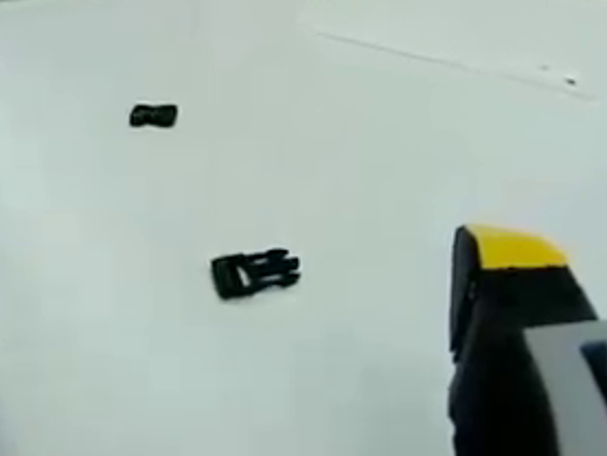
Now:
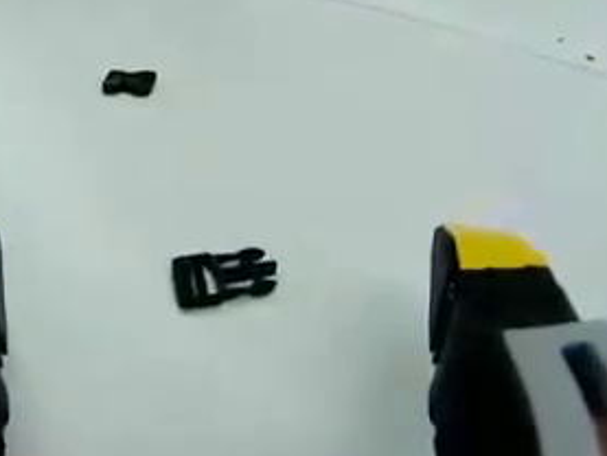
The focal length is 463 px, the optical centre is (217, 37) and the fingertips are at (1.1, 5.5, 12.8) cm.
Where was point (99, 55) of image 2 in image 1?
[122, 91]
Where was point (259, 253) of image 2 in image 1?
[284, 252]
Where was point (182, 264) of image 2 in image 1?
[220, 263]
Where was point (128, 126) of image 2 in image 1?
[152, 153]
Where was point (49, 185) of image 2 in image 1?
[88, 205]
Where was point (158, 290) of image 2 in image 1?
[199, 286]
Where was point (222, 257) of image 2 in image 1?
[253, 256]
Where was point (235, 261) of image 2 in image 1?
[264, 259]
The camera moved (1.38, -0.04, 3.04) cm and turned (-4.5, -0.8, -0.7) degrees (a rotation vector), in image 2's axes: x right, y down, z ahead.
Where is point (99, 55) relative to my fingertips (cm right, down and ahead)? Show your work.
Match in image 1: (122, 91)
Lens distortion: small
With the camera's turn undone = (122, 91) rotated by (4.5, 0.8, 0.7) degrees = (129, 53)
Shift in x = 129 − 99 = 30 px
Pixels from centre = 129 − 217 = -88 px
Depth = (focal length × move right − pixels from centre × move ahead) / shift = (463 × 1.38 − (-88) × 3.04) / 30 = (638.94 − (-267.52)) / 30 = 906.46 / 30 = 30.2 cm
Right of the camera ≈ -7.9 cm
Down from the camera ≈ 1.2 cm
Offset = (right, down, depth) − fingertips = (-7.9, 1.2, 30.2) − (1.1, 5.5, 12.8) = (-9.0, -4.3, 17.4) cm
Between the fingers? no
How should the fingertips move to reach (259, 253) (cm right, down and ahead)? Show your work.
Match in image 1: (284, 252)
Lens distortion: too large to triangulate
Depth ≈ 14.0 cm
Right of the camera ≈ 1.4 cm
Down from the camera ≈ 7.1 cm
Offset = (right, down, depth) − fingertips = (1.4, 7.1, 14.0) − (1.1, 5.5, 12.8) = (0.3, 1.6, 1.2) cm
Between the fingers? maybe
